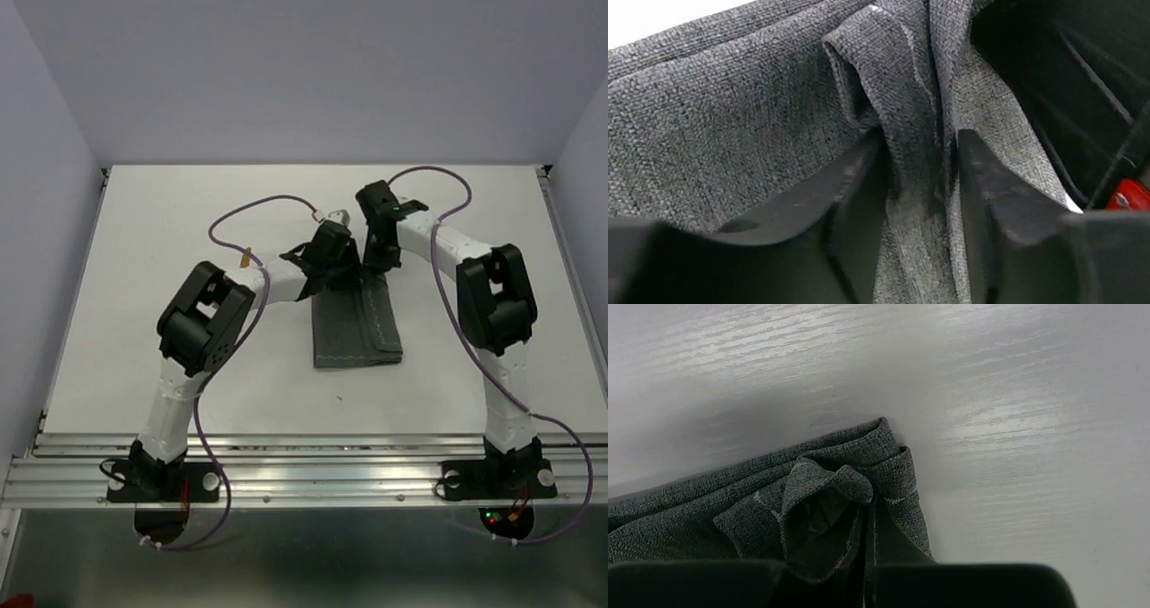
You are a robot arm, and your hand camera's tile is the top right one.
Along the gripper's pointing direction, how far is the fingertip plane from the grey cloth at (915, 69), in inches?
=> 0.6 in
